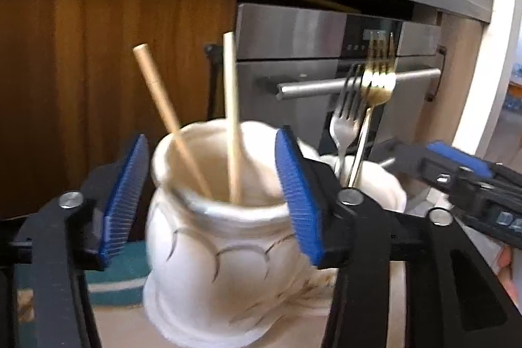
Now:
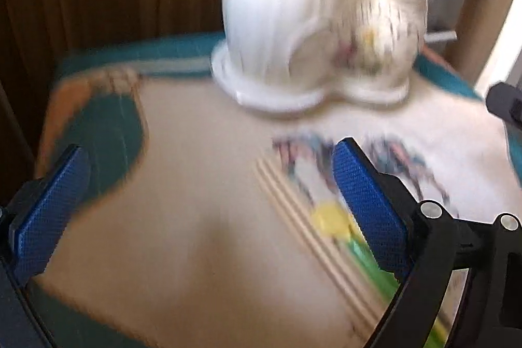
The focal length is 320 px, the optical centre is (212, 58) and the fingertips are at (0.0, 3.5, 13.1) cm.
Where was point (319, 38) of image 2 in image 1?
[266, 301]
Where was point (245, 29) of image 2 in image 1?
[175, 295]
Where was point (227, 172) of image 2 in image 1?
out of view
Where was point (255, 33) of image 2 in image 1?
[187, 302]
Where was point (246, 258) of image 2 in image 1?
out of view
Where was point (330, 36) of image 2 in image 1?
[279, 297]
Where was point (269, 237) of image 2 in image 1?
out of view
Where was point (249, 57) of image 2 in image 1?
[183, 313]
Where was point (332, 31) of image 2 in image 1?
[281, 295]
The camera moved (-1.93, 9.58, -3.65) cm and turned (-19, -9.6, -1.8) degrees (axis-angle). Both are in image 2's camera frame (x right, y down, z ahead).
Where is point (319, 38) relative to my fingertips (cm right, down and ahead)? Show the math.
In image 1: (266, 301)
Lens distortion: too large to triangulate
Depth ~ 19.6 cm
Right of the camera ~ 6.8 cm
Down from the camera ~ -1.3 cm
From the fingertips = (right, down, depth) - fingertips = (6.8, -1.3, 19.6) - (0.0, 3.5, 13.1) = (6.8, -4.8, 6.5) cm
Between the fingers? no
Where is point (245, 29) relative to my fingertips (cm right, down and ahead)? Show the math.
In image 1: (175, 295)
Lens distortion: too large to triangulate
Depth ~ 20.9 cm
Right of the camera = (x - centre x) * depth / focal length = (245 - 212) * 20.9 / 320 = 2.2 cm
Down from the camera = (y - centre y) * depth / focal length = (29 - 58) * 20.9 / 320 = -1.9 cm
From the fingertips = (right, down, depth) - fingertips = (2.2, -1.9, 20.9) - (0.0, 3.5, 13.1) = (2.2, -5.4, 7.8) cm
Between the fingers? no
